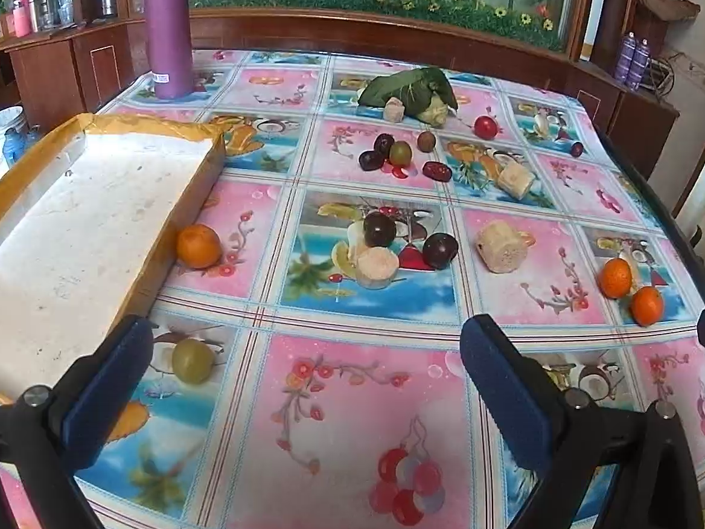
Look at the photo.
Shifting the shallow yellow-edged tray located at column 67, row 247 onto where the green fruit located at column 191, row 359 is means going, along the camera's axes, 13.8 cm right, 5.0 cm down and 8.0 cm back.
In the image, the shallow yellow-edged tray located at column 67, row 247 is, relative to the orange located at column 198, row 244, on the left.
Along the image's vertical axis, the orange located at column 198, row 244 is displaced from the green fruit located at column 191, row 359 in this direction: up.
